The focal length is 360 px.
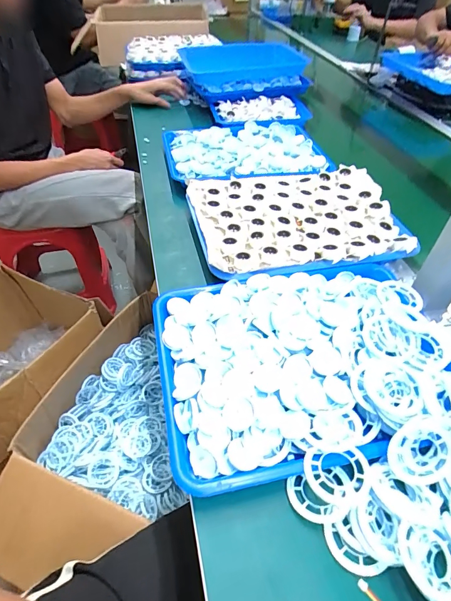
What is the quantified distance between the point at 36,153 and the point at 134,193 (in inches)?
13.45

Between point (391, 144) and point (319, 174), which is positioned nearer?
point (319, 174)

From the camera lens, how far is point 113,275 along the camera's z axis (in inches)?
63.85

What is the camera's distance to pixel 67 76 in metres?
1.638

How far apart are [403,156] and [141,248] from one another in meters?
1.036

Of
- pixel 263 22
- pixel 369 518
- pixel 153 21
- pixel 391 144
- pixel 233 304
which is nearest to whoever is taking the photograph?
pixel 369 518

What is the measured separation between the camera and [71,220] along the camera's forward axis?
1.026 m

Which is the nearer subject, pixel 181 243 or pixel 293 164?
pixel 181 243

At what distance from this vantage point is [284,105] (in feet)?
3.125

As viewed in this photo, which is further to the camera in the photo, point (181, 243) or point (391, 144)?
point (391, 144)

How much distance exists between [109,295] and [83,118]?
638 millimetres

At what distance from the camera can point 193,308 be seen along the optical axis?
460mm

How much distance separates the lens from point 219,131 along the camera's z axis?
828 millimetres

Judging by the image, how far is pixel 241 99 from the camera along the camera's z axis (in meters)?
0.942

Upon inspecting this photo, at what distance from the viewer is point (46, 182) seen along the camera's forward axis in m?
0.955

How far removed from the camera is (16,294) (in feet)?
3.420

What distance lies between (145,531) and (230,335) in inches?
13.49

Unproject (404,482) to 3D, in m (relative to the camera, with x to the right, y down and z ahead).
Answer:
(0.165, 0.168, 0.335)

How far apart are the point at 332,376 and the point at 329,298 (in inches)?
4.68

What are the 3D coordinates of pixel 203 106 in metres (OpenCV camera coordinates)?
(-0.062, -0.538, 1.010)

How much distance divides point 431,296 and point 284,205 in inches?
10.51

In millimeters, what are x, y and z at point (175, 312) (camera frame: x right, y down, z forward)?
(-63, 14, 455)

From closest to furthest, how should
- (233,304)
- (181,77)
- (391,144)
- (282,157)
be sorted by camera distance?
1. (233,304)
2. (282,157)
3. (181,77)
4. (391,144)
